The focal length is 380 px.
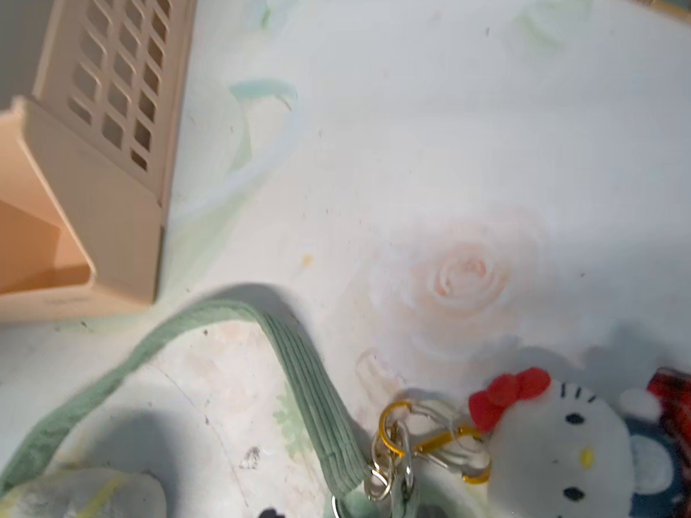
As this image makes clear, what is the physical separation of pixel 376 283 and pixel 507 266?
6.7 centimetres

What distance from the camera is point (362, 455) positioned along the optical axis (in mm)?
179

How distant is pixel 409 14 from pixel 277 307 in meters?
0.199

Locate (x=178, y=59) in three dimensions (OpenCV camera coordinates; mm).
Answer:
(-123, -135, 298)

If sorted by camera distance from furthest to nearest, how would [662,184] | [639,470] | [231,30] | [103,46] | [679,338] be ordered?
[231,30]
[103,46]
[662,184]
[679,338]
[639,470]

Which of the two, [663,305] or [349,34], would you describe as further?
[349,34]

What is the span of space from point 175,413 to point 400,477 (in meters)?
0.131

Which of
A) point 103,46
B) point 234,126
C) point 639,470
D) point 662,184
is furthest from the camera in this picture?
point 234,126

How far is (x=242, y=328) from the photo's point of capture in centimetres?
22.1

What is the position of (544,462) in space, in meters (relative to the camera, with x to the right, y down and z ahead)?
(0.073, 0.070, 0.136)

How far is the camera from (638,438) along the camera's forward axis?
133 mm

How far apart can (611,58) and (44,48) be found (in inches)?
11.47

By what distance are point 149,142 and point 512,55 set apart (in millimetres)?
229

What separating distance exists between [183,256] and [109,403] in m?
0.095

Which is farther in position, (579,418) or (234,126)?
(234,126)

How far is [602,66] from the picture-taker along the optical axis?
0.224m

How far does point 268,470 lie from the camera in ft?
0.620

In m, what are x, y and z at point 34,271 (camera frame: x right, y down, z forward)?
(-0.201, 0.008, 0.246)

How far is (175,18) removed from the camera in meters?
0.300

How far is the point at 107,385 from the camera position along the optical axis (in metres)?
0.227

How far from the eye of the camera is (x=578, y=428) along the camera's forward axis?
0.450ft

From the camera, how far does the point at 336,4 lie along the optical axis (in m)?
0.292

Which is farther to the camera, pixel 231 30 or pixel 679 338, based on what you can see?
pixel 231 30
